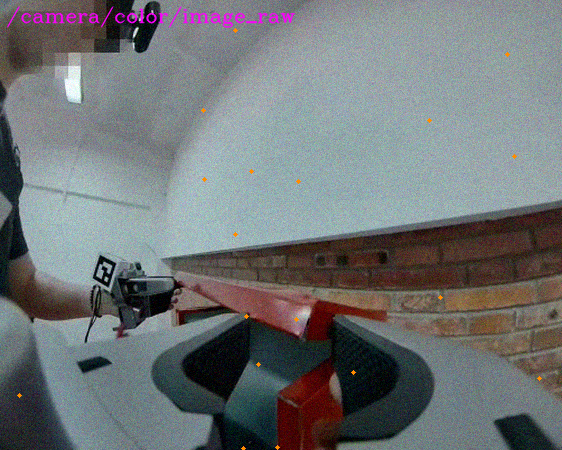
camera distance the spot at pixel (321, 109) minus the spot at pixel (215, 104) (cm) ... -86.0
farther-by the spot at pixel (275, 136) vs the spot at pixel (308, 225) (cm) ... 16.0
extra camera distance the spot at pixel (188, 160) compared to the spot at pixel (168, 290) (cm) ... 127.7
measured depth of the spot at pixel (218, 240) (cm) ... 78.0
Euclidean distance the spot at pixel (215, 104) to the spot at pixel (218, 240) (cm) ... 131.1
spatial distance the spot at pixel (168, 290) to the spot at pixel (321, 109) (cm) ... 61.1
